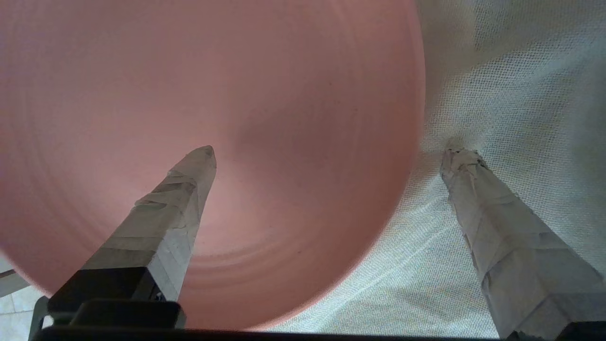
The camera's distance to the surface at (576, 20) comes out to 10.1 cm.
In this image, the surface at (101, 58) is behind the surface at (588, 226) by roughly 3.1 cm.
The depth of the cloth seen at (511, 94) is 10.8 cm.
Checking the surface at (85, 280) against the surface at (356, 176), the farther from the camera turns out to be the surface at (356, 176).
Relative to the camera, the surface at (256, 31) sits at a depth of 12.6 cm.
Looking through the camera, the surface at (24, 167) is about 13.1 cm away.
